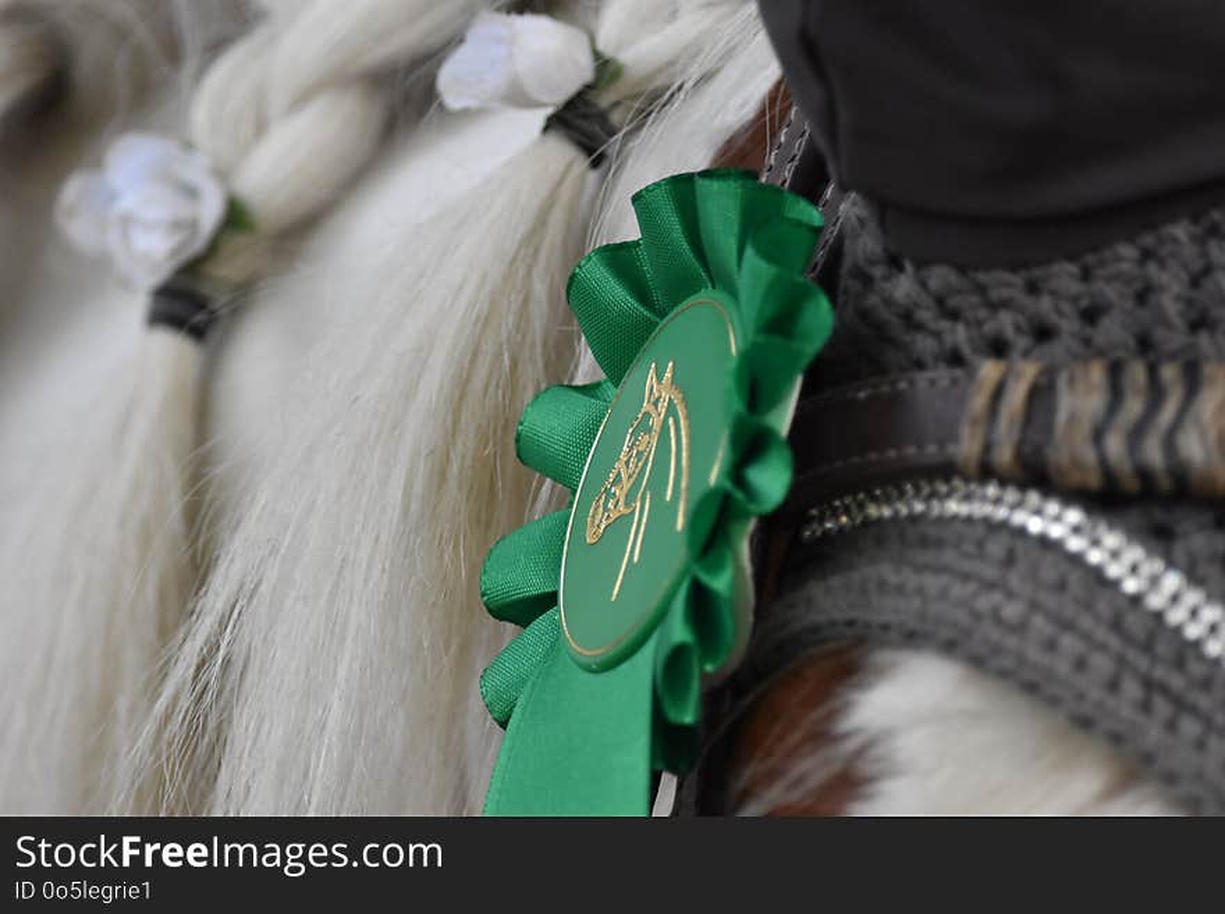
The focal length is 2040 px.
Q1. How far is the surface at 1202,303 from me, looking through this camera? No need to be exact.
A1. 247 mm

Q2. How far is the green oval center disc from me, looking through this camera? No need to be exact.
A2. 278 mm

Q3. How far is the green rosette from me, looking through this camera? No need to be exact.
A3. 275 mm

Q4. How far is the green ribbon tail from me, looking through this camera? No need to be exact.
A4. 276 mm

